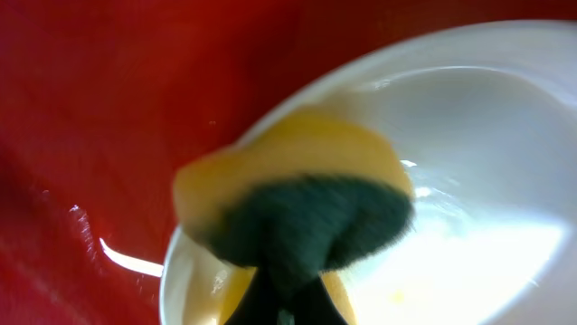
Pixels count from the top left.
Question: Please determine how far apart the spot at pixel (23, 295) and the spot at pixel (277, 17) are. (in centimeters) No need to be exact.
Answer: Approximately 13 cm

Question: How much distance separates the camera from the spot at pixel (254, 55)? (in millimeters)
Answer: Approximately 83 mm

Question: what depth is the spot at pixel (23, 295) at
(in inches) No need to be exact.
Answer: Approximately 4 in

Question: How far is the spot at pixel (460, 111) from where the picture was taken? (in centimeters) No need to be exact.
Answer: Approximately 10 cm

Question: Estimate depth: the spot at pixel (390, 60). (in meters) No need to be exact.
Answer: Approximately 0.09 m

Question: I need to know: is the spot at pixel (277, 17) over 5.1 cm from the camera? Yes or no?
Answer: Yes

